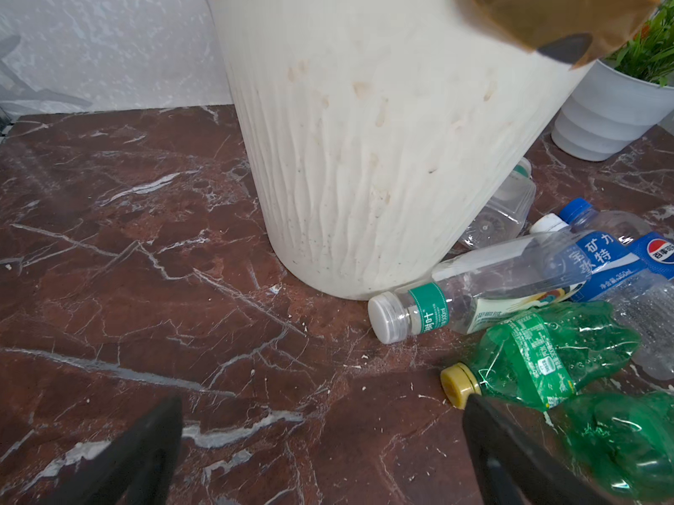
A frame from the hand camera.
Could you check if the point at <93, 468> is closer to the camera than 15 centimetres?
Yes
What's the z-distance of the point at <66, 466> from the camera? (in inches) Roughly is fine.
About 8 inches
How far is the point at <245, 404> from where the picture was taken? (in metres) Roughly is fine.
About 0.23 metres
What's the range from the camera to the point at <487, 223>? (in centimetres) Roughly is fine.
About 31 centimetres
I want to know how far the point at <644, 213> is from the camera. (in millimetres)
About 415 millimetres
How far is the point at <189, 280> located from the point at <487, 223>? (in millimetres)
About 321 millimetres
